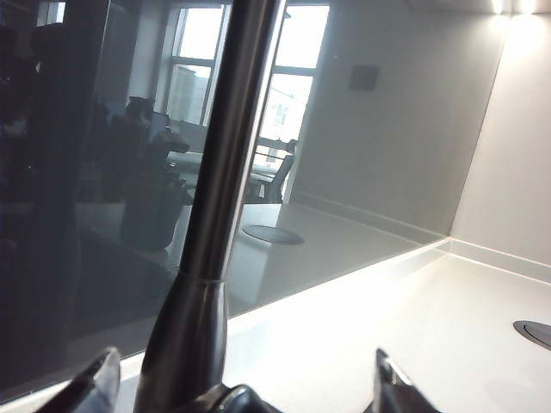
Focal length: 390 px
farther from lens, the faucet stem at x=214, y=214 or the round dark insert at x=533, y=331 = the round dark insert
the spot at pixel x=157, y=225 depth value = 26.7 cm
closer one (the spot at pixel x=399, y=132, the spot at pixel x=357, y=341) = the spot at pixel x=357, y=341
